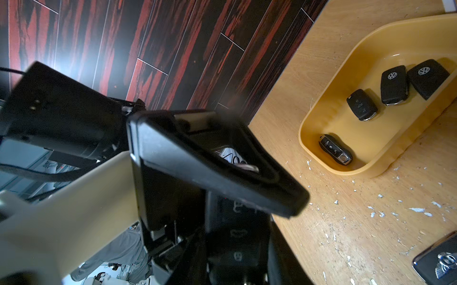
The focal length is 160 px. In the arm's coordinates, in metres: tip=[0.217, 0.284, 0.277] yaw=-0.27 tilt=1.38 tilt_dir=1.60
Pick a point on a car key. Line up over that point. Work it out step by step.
Car key: at (235, 232)
Spot straight below the gripper: (407, 271)
Offset right in the image ≈ 0.017 m (measured in the arm's xy plane; from this camera angle, the point appears left of the landing spot)
Offset up in the image ≈ -0.006 m (measured in the arm's xy plane; from this camera angle, the point appears above the landing spot)
Image right, in the arm's axes = (cos(yaw), sin(yaw)) = (cos(-0.27), sin(-0.27)) = (0.964, -0.267)
Image up, in the arm's axes = (-sin(yaw), cos(yaw)) = (0.267, 0.964)
Move = offset right × image right + offset up × image up = 0.017 × (0.964, -0.267) + (-0.006) × (0.267, 0.964) = (0.015, -0.010) m
Target = tip + move = (0.217, 0.284) + (0.015, -0.010) = (0.232, 0.274) m
Length of the move = √(0.015² + (-0.010)²) = 0.018 m
Lined up before moving (within 0.02 m)? 0.018 < 0.02, so yes
